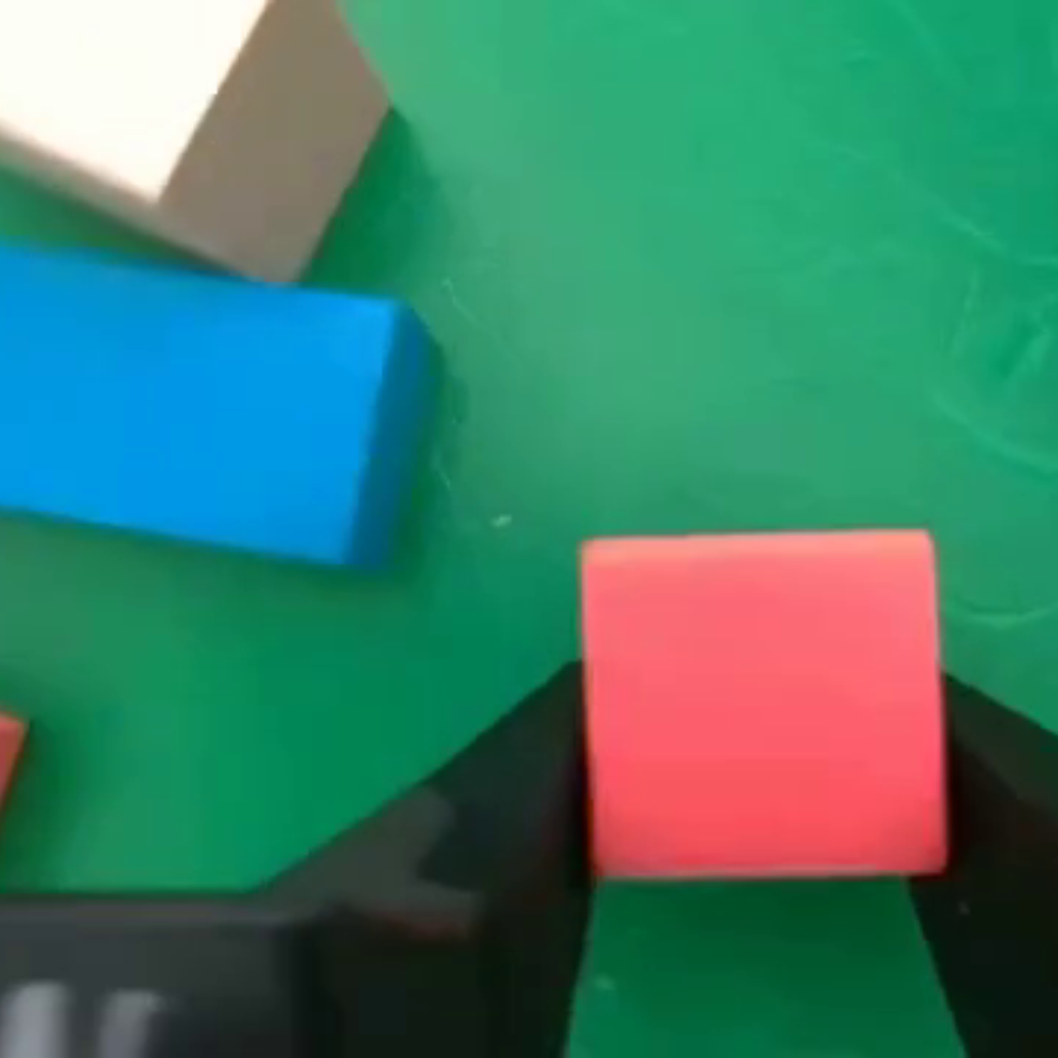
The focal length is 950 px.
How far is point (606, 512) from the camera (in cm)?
11.3
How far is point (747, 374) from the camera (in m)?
0.113
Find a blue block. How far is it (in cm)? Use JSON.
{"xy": [95, 392], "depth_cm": 10.1}
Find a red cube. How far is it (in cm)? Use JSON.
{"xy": [762, 636], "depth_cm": 8.2}
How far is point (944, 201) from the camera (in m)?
0.113
